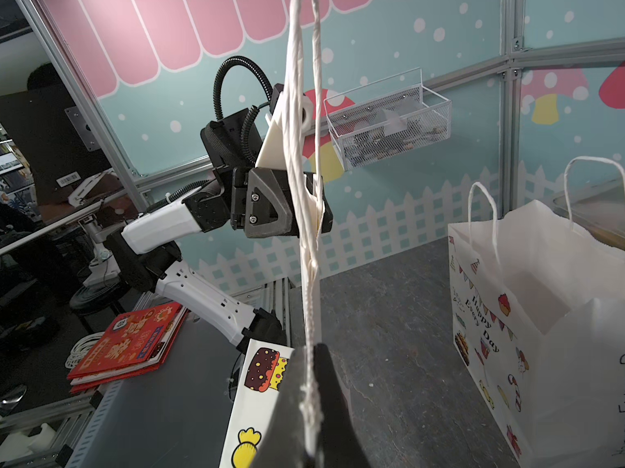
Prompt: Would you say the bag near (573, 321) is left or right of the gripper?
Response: right

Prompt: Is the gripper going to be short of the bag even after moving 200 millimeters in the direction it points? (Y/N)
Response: N

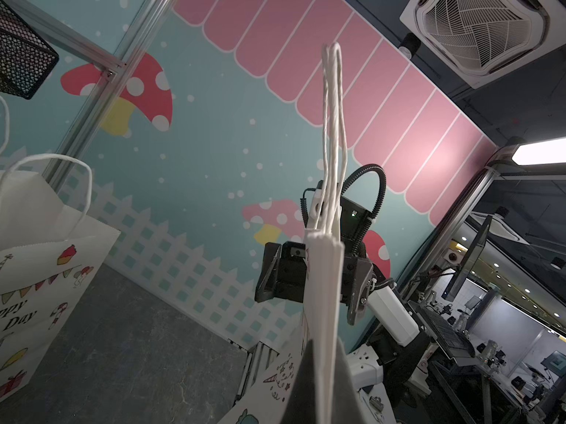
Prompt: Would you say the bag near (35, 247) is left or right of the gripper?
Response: left

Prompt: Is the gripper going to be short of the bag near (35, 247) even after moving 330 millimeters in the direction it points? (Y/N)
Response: N

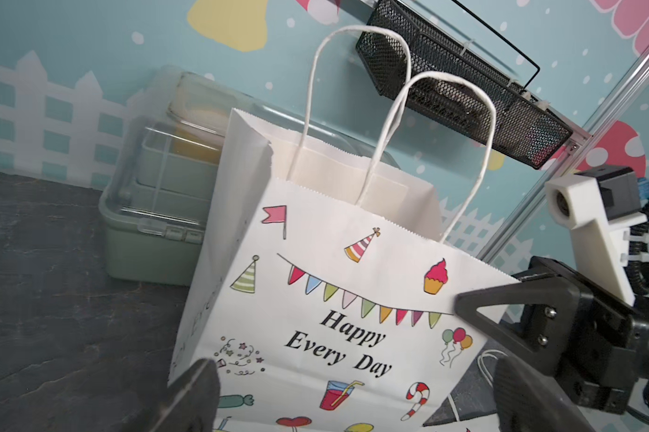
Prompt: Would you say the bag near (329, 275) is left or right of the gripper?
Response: left

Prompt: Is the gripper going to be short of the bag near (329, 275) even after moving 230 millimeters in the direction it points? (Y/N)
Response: N

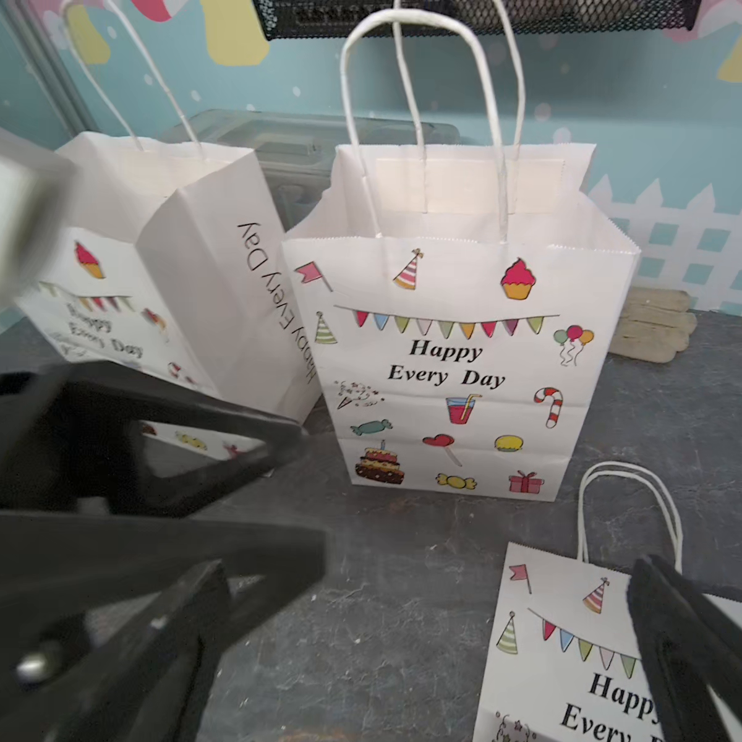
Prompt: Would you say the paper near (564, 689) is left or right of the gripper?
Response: right

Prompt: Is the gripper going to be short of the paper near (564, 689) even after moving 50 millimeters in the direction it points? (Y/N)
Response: Y

